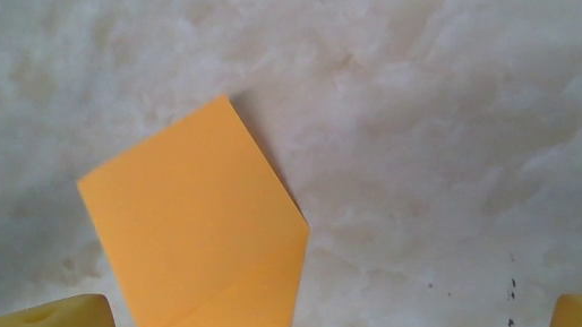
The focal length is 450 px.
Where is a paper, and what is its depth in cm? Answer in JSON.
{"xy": [203, 232], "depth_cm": 22.7}
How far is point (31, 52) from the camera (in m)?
0.463
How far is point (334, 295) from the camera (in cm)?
20.2
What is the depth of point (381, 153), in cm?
21.6
